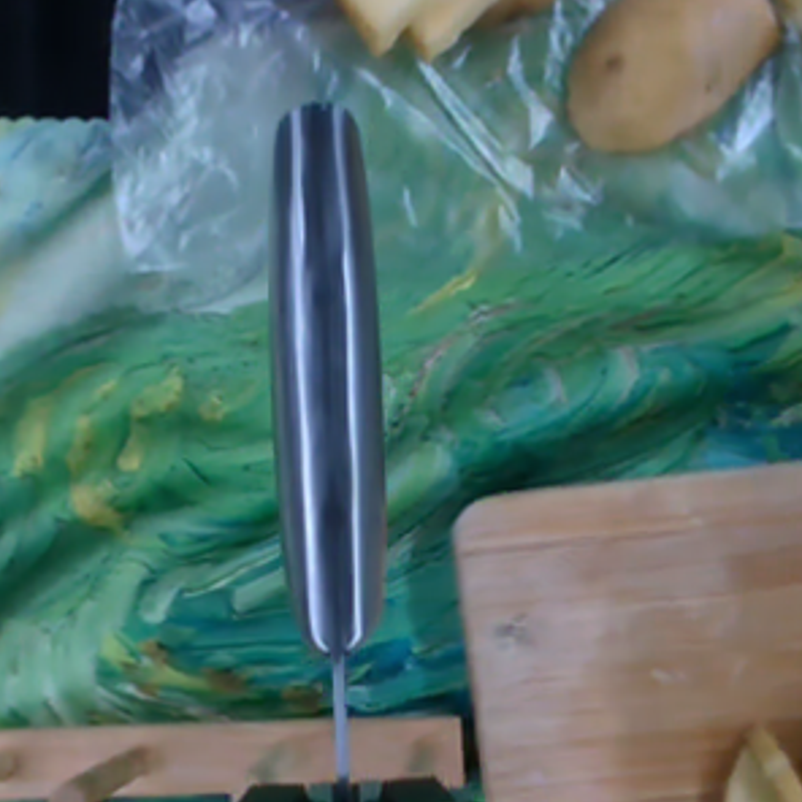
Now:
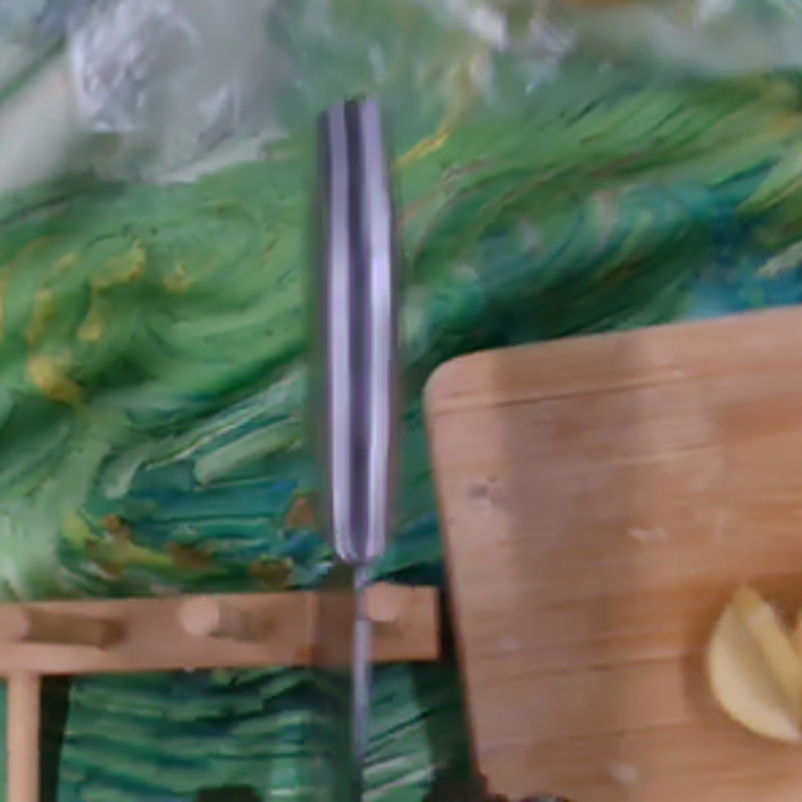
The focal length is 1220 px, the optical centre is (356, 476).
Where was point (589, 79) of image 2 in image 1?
[614, 232]
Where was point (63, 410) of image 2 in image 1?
[103, 534]
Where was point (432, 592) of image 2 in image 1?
[457, 725]
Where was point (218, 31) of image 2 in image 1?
[259, 170]
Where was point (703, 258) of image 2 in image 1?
[722, 407]
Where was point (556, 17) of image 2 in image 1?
[584, 167]
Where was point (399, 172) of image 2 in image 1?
[426, 311]
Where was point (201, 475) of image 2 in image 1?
[238, 605]
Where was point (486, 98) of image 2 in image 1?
[514, 244]
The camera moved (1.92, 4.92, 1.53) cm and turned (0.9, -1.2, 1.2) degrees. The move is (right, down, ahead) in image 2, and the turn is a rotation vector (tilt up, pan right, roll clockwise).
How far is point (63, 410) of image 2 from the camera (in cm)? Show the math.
Match in image 1: (103, 534)
Lens distortion: small
With the camera's turn undone = (103, 534) rotated by (-0.9, 1.2, -1.2) degrees = (131, 558)
Disparity in y = 558 - 410 = 148 px
Pixels from centre = 558 - 476 = 82 px
Depth = (focal length × move down - pixels from centre × move ahead) / disparity = (1220 × 4.92 - 82 × 1.53) / 148 = (6002.4 - 125.46) / 148 = 5876.94 / 148 = 39.7 cm
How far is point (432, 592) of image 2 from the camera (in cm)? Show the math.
Match in image 1: (457, 725)
Lens distortion: small
With the camera's turn undone = (457, 725) rotated by (-0.9, 1.2, -1.2) degrees = (489, 743)
Disparity in y = 743 - 592 = 151 px
Pixels from centre = 743 - 476 = 267 px
Depth = (focal length × move down - pixels from centre × move ahead) / disparity = (1220 × 4.92 - 267 × 1.53) / 151 = (6002.4 - 408.51) / 151 = 5593.89 / 151 = 37.0 cm
